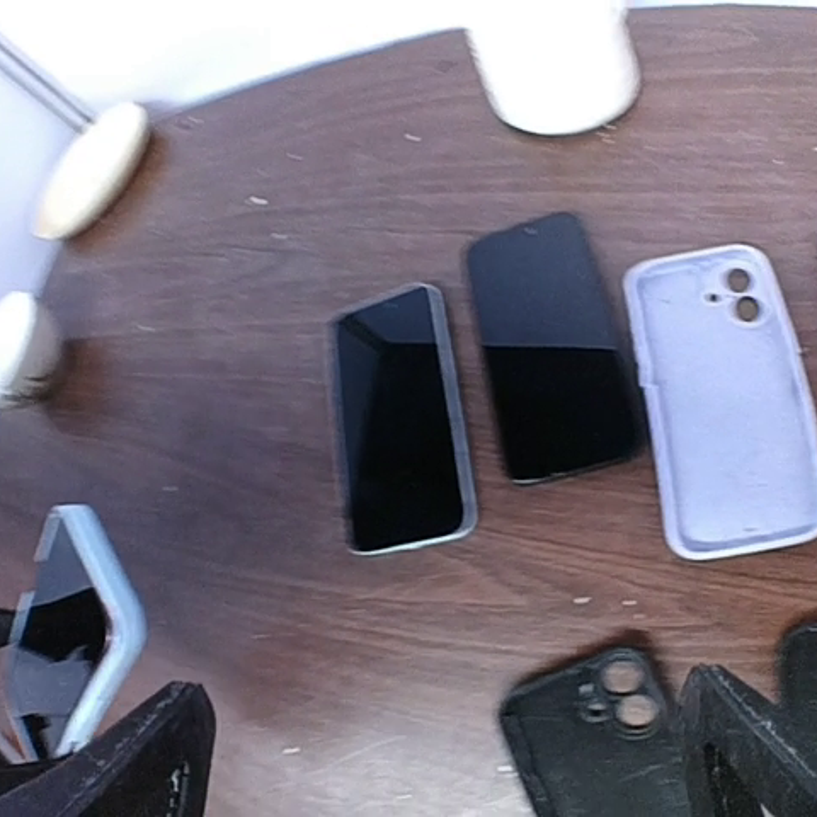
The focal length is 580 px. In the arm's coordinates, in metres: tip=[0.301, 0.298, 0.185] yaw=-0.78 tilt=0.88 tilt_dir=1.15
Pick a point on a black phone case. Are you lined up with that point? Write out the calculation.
Black phone case: pixel (584, 765)
Going straight down, the gripper lands at: (594, 656)
Offset right in the picture ≈ -0.007 m
Offset up in the picture ≈ -0.052 m
Picture right, in the arm's axes = (cos(yaw), sin(yaw)) = (cos(-0.78), sin(-0.78)) = (0.711, -0.703)
Picture up, in the arm's axes = (-sin(yaw), cos(yaw)) = (0.703, 0.711)
Move = offset right × picture right + offset up × picture up = -0.007 × (0.711, -0.703) + (-0.052) × (0.703, 0.711) = (-0.042, -0.032) m
Goal = tip + move = (0.301, 0.298) + (-0.042, -0.032) = (0.259, 0.266) m
Distance to move = √((-0.042)² + (-0.032)²) = 0.053 m
Lined up (within 0.02 m)? 0.053 ≥ 0.02, so no
